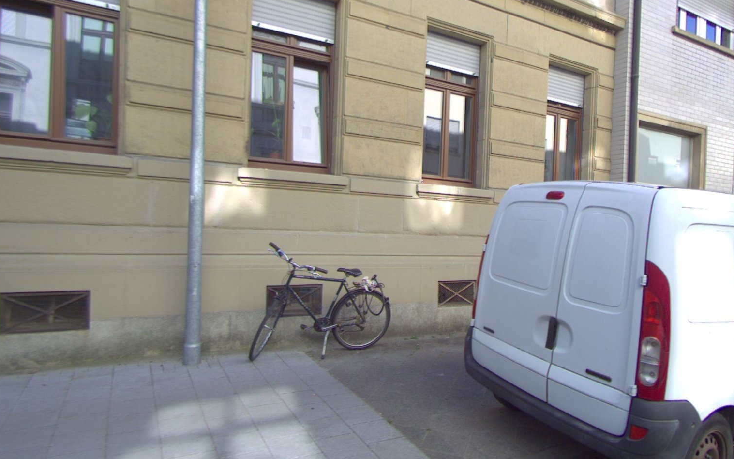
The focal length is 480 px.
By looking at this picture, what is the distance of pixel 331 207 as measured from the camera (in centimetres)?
576

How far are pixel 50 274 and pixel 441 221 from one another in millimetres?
4302

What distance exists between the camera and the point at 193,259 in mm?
4745

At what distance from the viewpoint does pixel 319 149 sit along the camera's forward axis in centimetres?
609

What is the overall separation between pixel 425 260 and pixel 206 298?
106 inches

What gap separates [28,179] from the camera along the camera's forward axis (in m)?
4.50

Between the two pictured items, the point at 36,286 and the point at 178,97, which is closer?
the point at 36,286

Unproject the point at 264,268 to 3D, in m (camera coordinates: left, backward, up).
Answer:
(1.10, -5.26, -0.41)

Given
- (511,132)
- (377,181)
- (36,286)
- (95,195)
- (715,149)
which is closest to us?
(36,286)

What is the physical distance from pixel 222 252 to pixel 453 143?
25.9ft

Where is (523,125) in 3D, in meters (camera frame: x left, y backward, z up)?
(-2.33, -6.94, 1.49)

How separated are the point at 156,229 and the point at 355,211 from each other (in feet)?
7.15

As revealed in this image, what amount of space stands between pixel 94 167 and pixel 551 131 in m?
6.46

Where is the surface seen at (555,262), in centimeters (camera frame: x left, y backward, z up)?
(-113, -278, -19)

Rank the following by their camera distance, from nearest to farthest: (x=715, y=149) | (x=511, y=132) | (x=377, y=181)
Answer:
(x=377, y=181) → (x=511, y=132) → (x=715, y=149)

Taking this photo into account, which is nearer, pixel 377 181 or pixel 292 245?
pixel 292 245

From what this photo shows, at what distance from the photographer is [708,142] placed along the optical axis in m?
8.81

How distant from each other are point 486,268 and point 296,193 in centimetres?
283

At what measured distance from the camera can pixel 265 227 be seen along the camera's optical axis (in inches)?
213

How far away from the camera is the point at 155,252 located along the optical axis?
195 inches

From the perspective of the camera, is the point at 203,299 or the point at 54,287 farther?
the point at 203,299

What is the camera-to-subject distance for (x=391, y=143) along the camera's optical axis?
607cm

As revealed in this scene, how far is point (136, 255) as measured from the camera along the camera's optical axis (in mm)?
4836
